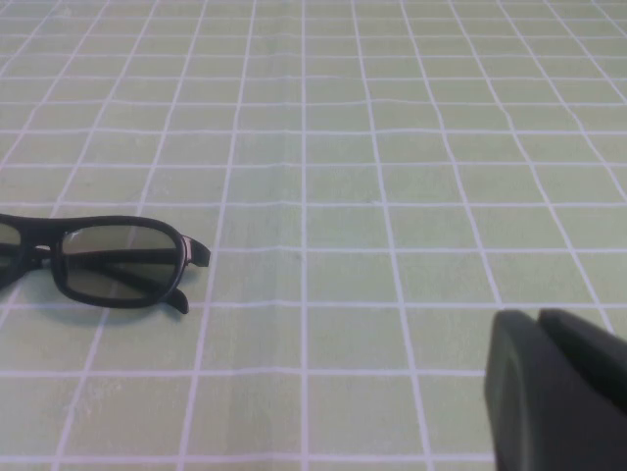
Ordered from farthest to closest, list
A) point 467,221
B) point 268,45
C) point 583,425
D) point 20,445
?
point 268,45
point 467,221
point 20,445
point 583,425

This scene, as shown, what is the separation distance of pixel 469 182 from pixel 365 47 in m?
0.205

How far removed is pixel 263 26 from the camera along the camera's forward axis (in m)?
0.560

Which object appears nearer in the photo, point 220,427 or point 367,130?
point 220,427

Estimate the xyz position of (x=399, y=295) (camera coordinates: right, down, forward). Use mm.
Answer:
(47, 25, 318)

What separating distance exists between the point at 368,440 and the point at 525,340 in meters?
0.171

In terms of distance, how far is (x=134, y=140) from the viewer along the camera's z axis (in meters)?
0.414

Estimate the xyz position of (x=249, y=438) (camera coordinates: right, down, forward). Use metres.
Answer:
(-0.027, 0.082, 0.257)

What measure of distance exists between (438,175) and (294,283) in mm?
138

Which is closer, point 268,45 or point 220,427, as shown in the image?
point 220,427

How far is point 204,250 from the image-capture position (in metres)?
0.326

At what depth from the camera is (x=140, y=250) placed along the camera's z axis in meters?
0.322

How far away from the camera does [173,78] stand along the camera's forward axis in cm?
48.1

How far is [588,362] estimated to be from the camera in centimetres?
9.4

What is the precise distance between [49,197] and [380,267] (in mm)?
206

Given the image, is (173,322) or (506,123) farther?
(506,123)

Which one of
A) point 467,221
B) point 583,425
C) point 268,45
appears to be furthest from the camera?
point 268,45

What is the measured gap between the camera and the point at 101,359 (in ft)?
0.932

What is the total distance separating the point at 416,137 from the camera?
429 mm

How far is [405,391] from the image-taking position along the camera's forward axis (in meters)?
0.275

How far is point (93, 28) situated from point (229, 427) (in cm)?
42.8

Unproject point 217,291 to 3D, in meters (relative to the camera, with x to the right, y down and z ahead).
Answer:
(-0.050, 0.023, 0.317)

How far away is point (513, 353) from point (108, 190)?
0.321 meters
